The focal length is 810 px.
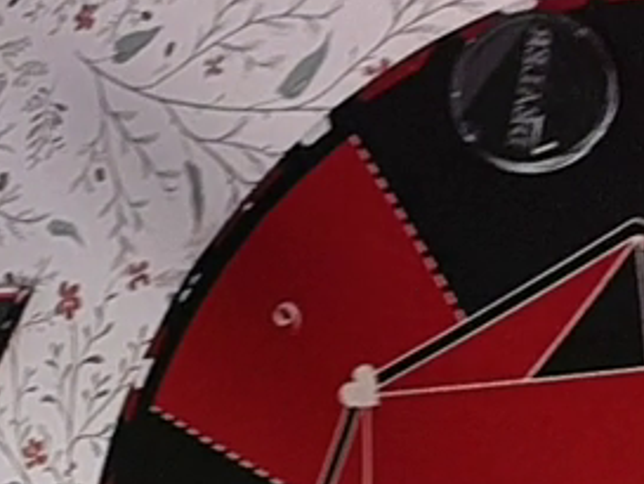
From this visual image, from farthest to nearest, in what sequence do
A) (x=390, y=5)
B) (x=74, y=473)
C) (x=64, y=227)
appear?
(x=64, y=227) > (x=74, y=473) > (x=390, y=5)

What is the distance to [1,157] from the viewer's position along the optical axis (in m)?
0.43

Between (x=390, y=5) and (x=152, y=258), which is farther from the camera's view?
(x=152, y=258)

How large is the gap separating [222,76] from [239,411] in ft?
0.50

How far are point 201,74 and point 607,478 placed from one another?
0.25 m

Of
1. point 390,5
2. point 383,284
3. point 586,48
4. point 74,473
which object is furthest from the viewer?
point 74,473

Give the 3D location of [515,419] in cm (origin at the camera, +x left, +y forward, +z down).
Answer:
(-6.5, 25.9, 5.7)

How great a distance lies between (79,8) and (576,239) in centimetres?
30.9

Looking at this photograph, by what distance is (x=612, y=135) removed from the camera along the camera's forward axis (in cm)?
26.6

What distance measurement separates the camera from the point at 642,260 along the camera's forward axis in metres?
0.25

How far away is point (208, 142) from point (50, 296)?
11.5cm

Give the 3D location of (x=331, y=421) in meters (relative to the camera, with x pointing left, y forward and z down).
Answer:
(-0.004, 0.292, 0.066)

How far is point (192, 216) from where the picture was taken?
1.154 ft

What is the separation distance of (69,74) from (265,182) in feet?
0.52

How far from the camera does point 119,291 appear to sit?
1.188ft

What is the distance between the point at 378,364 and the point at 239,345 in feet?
0.20

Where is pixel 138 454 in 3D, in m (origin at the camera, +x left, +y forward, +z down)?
(0.078, 0.331, 0.091)

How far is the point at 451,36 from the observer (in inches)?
12.08

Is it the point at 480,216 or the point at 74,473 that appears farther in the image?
the point at 74,473

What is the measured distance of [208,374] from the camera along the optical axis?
0.32 meters

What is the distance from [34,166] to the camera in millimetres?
417

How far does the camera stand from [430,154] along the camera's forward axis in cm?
29.9

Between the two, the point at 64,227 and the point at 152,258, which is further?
the point at 64,227
